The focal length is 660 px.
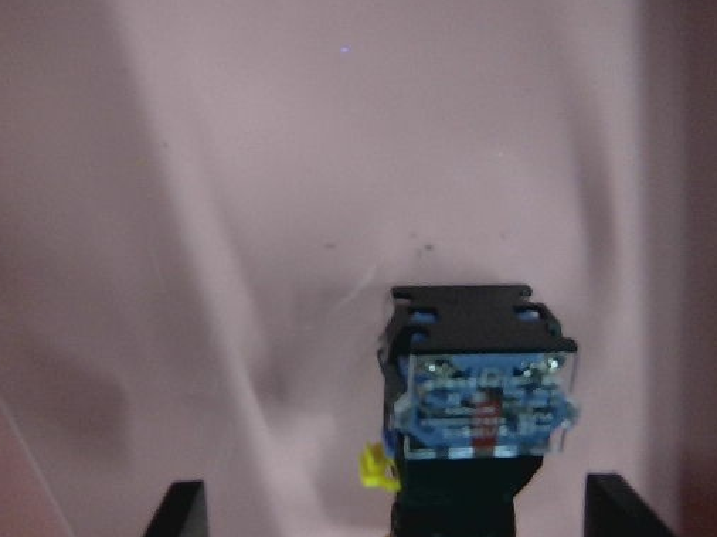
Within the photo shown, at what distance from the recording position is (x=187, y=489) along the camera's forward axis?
140 mm

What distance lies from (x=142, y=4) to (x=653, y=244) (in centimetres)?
12.0

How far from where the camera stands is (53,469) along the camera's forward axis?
16.5 cm

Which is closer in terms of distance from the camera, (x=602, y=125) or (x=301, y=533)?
(x=602, y=125)

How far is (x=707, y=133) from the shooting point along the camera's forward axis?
0.462 ft

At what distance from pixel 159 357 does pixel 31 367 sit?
30 mm

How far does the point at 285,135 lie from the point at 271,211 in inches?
0.67

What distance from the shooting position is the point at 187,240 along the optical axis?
14.4 centimetres

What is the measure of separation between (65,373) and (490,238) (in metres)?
0.104

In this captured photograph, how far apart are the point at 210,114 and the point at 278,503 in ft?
0.341

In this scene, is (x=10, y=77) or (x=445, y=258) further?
(x=445, y=258)

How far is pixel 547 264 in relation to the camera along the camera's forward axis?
0.498ft

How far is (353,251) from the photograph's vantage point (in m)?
0.148

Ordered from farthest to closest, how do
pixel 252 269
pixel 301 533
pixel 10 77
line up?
pixel 301 533
pixel 252 269
pixel 10 77

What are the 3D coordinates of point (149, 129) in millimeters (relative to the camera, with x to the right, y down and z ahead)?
(-43, -28, 133)

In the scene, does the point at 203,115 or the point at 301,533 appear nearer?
the point at 203,115

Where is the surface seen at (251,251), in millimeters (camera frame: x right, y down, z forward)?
(-24, -4, 146)

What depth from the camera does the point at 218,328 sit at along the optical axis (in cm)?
15.3

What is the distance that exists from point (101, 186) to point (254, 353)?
5.2 cm

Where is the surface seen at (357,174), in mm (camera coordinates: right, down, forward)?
(0, -20, 140)

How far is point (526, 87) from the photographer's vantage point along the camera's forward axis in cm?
13.5

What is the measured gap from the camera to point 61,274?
14.4cm

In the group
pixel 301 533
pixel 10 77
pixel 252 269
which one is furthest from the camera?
pixel 301 533
